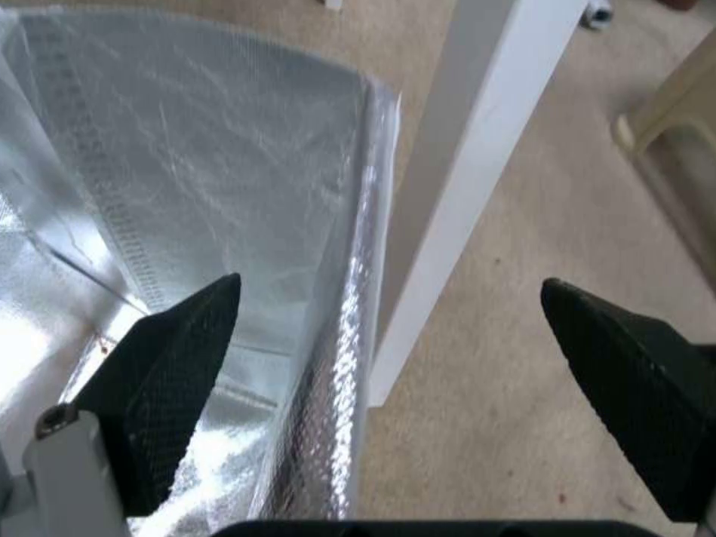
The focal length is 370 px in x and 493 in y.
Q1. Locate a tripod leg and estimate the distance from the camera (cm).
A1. The camera can't see the tripod leg from here.

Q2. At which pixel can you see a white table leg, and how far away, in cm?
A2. column 478, row 148, 13.8cm

